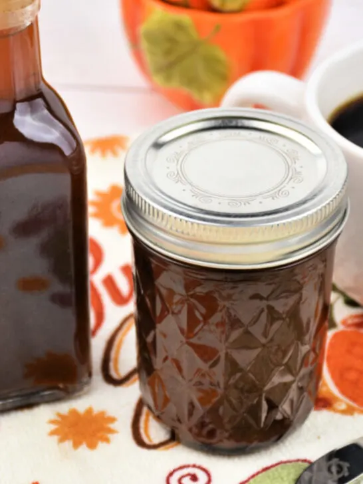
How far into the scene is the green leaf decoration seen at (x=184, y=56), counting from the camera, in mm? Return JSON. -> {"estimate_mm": 600}
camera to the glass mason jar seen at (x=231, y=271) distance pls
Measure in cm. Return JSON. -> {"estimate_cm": 40.2}
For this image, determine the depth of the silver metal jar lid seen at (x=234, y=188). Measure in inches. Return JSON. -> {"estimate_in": 16.3}
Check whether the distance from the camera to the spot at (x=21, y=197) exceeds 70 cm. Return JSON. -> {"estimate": false}
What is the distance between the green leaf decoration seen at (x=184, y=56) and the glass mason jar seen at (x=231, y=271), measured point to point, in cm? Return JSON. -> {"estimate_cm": 22.1}
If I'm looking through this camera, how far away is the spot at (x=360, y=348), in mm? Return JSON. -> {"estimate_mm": 495}
